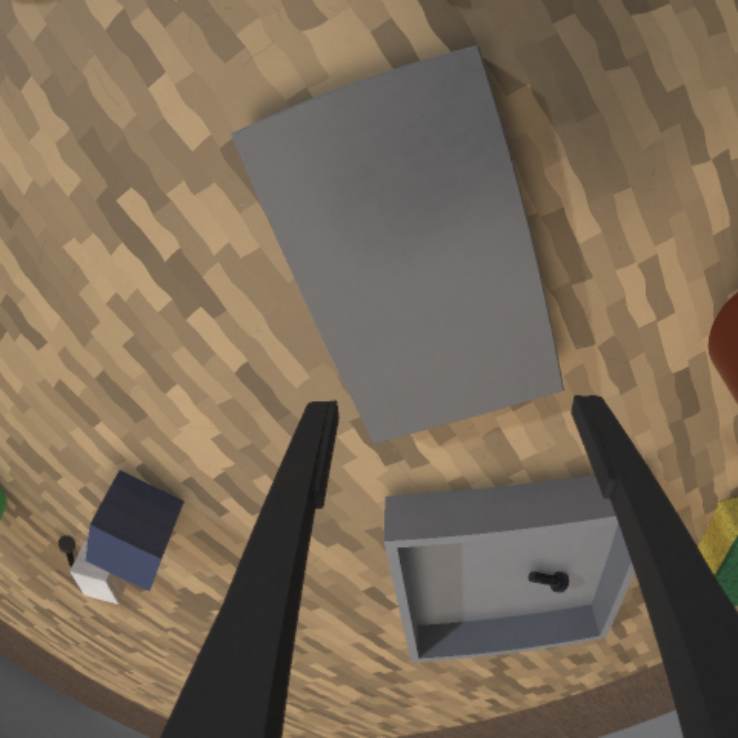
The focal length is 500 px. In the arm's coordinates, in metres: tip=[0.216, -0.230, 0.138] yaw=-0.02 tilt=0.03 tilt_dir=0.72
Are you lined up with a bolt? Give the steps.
Bolt: pixel (554, 580)
Where the gripper would land: (439, 297)
Offset right in the image ~ 0.083 m
Offset up in the image ~ -0.215 m
Image right, in the arm's axes = (cos(yaw), sin(yaw)) = (cos(-0.02), sin(-0.02)) = (1.000, -0.020)
Image up, in the arm's axes = (-sin(yaw), cos(yaw)) = (0.020, 1.000)
Move = offset right * image right + offset up * image up = 0.083 * (1.000, -0.020) + (-0.215) * (0.020, 1.000) = (0.079, -0.217) m
Target = tip + move = (0.216, -0.230) + (0.079, -0.217) = (0.295, -0.447) m
Length of the move = sqrt(0.079**2 + (-0.217)**2) = 0.231 m
Lined up (within 0.02 m)? 0.231 >= 0.02, so no
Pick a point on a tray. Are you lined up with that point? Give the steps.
Tray: pixel (494, 575)
Where the gripper would land: (439, 297)
Offset right in the image ~ 0.042 m
Offset up in the image ~ -0.216 m
Image right, in the arm's axes = (cos(yaw), sin(yaw)) = (cos(-0.02), sin(-0.02)) = (1.000, -0.020)
Image up, in the arm's axes = (-sin(yaw), cos(yaw)) = (0.020, 1.000)
Move = offset right * image right + offset up * image up = 0.042 * (1.000, -0.020) + (-0.216) * (0.020, 1.000) = (0.038, -0.217) m
Target = tip + move = (0.216, -0.230) + (0.038, -0.217) = (0.254, -0.447) m
Length of the move = sqrt(0.038**2 + (-0.217)**2) = 0.220 m
Lined up (within 0.02 m)? 0.220 >= 0.02, so no
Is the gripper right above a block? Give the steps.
Block: pixel (97, 580)
Where the gripper would land: (439, 297)
Offset right in the image ~ -0.242 m
Offset up in the image ~ -0.198 m
Image right, in the arm's axes = (cos(yaw), sin(yaw)) = (cos(-0.02), sin(-0.02)) = (1.000, -0.020)
Image up, in the arm's axes = (-sin(yaw), cos(yaw)) = (0.020, 1.000)
Move = offset right * image right + offset up * image up = -0.242 * (1.000, -0.020) + (-0.198) * (0.020, 1.000) = (-0.246, -0.193) m
Target = tip + move = (0.216, -0.230) + (-0.246, -0.193) = (-0.030, -0.423) m
Length of the move = sqrt((-0.246)**2 + (-0.193)**2) = 0.313 m
Lined up (within 0.02 m)? 0.313 >= 0.02, so no
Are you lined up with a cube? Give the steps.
Cube: pixel (132, 529)
Where the gripper would land: (439, 297)
Offset right in the image ~ -0.174 m
Offset up in the image ~ -0.128 m
Image right, in the arm's axes = (cos(yaw), sin(yaw)) = (cos(-0.02), sin(-0.02)) = (1.000, -0.020)
Image up, in the arm's axes = (-sin(yaw), cos(yaw)) = (0.020, 1.000)
Move = offset right * image right + offset up * image up = -0.174 * (1.000, -0.020) + (-0.128) * (0.020, 1.000) = (-0.177, -0.125) m
Target = tip + move = (0.216, -0.230) + (-0.177, -0.125) = (0.039, -0.355) m
Length of the move = sqrt((-0.177)**2 + (-0.125)**2) = 0.217 m
Lined up (within 0.02 m)? 0.217 >= 0.02, so no
